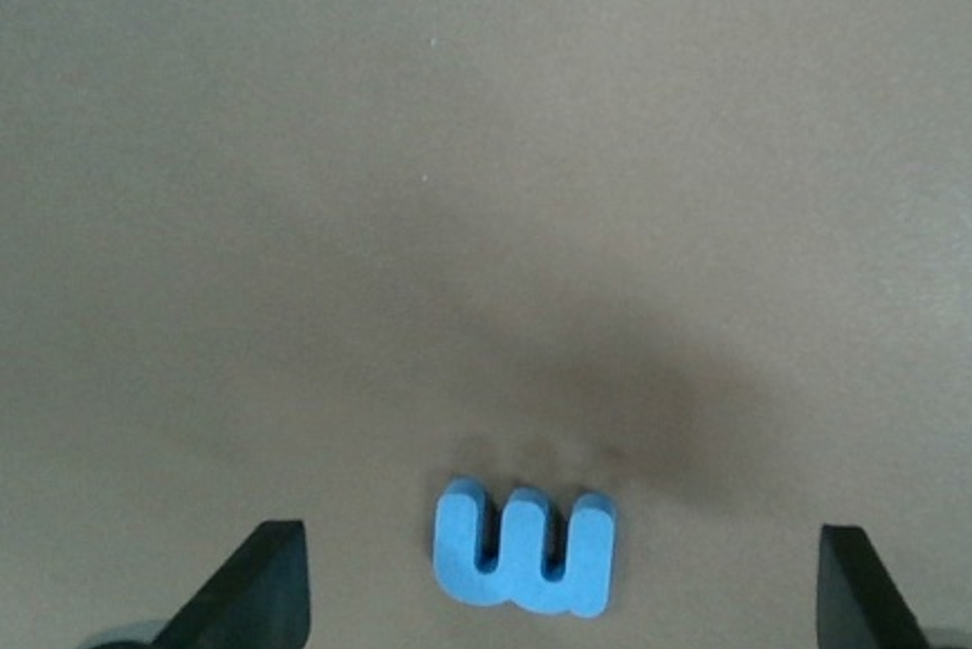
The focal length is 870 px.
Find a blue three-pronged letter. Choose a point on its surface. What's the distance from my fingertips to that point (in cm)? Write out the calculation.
Where the fingertips would meet: pixel (563, 574), depth ≈ 16.4 cm
Blue three-pronged letter: pixel (526, 546), depth ≈ 17.4 cm
Ahead = object depth − fingertip depth = 17.4 − 16.4 = 1.0 cm
Right of the fingertips ≈ -0.8 cm
Down from the fingertips ≈ -0.2 cm
Total distance = √(ahead² + right² + down²) = √(1.0² + (-0.8)² + (-0.2)²) = 1.3 cm
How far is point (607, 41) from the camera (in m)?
0.168
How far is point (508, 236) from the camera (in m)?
0.174
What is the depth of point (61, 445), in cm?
18.4
